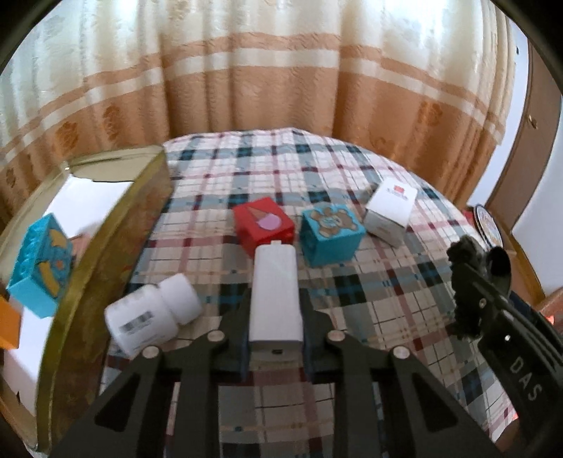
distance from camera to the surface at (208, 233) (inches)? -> Roughly 7.1 in.
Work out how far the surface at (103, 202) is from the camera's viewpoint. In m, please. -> The camera is 0.189 m from the surface at (103, 202).
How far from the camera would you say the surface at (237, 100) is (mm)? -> The depth is 319 mm.
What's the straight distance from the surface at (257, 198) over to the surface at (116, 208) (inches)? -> Straight line: 5.3 in.
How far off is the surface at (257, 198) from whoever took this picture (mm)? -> 213 mm, roughly.
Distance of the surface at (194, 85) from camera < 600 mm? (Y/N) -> Y.
